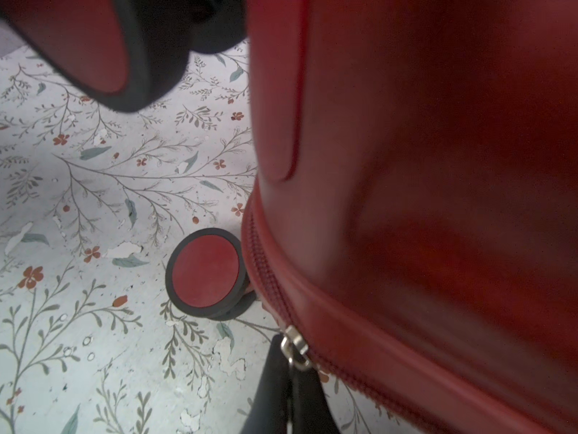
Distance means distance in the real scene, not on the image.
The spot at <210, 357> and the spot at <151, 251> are 4.1 inches apart.
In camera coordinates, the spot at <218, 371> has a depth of 7.0 inches.
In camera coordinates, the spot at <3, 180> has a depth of 10.3 inches.
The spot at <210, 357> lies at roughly 7.2 inches from the camera.
